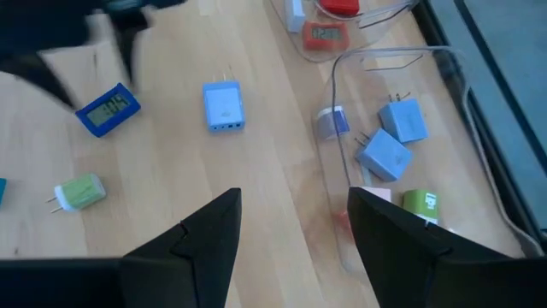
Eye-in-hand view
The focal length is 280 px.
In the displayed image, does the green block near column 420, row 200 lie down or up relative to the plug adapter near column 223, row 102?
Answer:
down
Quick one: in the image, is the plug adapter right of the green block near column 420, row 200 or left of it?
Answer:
left
